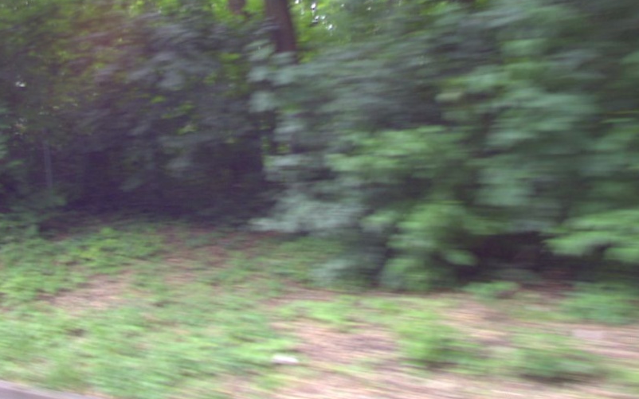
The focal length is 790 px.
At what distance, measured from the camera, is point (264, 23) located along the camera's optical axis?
995 cm

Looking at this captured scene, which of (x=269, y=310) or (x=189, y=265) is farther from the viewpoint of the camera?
(x=189, y=265)

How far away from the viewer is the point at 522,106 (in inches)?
271

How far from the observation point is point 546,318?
6058 mm

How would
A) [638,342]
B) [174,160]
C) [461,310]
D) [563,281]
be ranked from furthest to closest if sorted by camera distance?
[174,160] → [563,281] → [461,310] → [638,342]

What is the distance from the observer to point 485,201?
273 inches

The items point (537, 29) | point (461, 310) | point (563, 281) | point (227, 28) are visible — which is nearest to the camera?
point (461, 310)

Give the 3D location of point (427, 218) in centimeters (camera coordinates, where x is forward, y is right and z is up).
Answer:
(643, 78, -14)

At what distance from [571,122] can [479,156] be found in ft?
3.96

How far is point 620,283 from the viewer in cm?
667

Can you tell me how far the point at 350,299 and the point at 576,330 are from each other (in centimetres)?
181

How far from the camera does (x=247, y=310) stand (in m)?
6.85

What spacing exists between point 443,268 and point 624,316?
1524 mm

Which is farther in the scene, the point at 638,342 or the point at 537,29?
the point at 537,29

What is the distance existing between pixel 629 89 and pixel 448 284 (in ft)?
6.33

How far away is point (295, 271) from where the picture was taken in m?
8.05

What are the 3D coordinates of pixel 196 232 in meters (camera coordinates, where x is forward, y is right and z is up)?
(10.59, -1.65, -0.43)

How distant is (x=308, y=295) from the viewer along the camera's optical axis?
721 centimetres

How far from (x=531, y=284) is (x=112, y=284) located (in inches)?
165

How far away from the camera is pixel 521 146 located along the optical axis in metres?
7.35

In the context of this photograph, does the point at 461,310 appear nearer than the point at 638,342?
No

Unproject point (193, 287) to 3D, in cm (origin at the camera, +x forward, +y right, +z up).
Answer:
(810, -130, -88)

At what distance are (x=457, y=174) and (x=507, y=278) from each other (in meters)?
0.89
